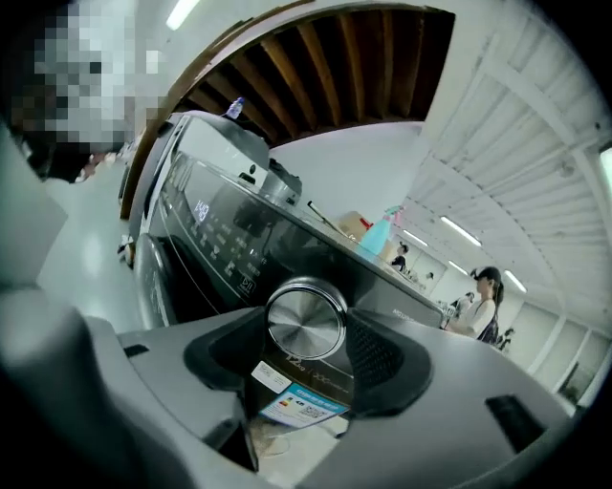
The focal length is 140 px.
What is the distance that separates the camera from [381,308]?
0.355 ft

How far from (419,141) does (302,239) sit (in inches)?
84.52

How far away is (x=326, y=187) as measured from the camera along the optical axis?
1.612m

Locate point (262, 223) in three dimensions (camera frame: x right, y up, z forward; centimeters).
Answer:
(-3.9, 1.6, 12.5)

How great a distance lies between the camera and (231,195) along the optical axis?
0.464 feet

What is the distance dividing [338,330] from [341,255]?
0.056 metres

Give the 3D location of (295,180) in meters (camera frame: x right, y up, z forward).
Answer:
(-0.099, 0.571, 1.304)

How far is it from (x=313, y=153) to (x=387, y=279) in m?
1.862

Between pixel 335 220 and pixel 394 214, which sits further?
pixel 335 220

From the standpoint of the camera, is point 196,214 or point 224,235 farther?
point 196,214

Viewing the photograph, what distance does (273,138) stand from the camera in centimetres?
167.1

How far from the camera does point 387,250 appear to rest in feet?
4.388

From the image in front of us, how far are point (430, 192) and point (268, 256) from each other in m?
3.640

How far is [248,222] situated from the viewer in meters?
0.130

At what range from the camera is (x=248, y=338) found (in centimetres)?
7.0

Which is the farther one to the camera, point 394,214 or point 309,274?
point 394,214

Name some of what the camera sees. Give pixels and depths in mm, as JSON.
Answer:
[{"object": "washing machine", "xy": [205, 239], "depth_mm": 149}]

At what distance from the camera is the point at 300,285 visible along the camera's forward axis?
0.307 feet
